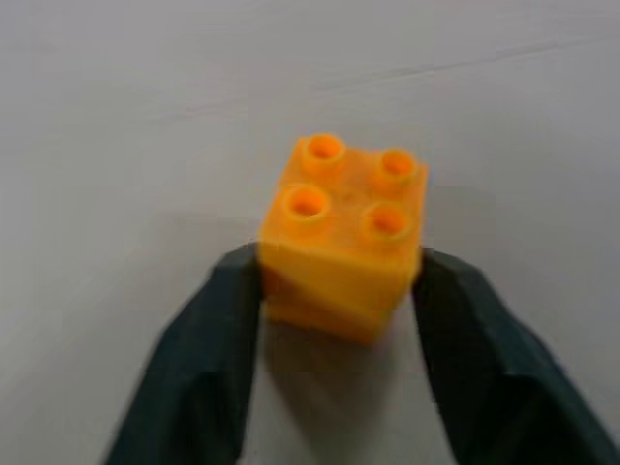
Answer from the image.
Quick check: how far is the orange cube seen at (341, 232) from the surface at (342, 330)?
Around 0.027 m.
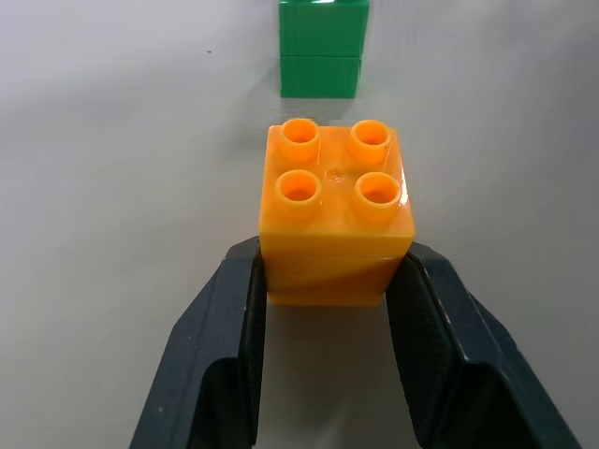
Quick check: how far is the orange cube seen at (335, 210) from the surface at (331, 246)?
Around 0.008 m.
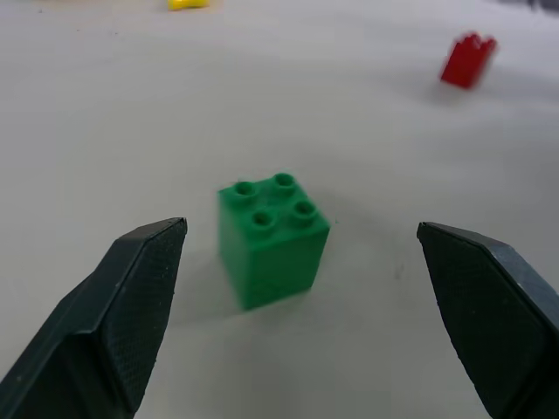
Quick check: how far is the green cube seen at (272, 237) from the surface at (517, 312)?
Around 0.068 m.
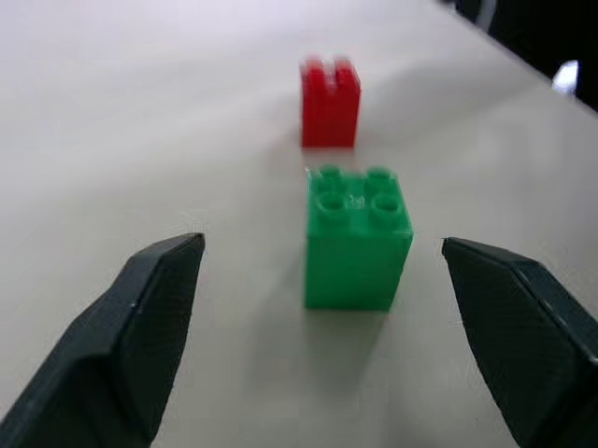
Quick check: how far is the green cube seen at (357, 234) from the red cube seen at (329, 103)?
Around 0.113 m.
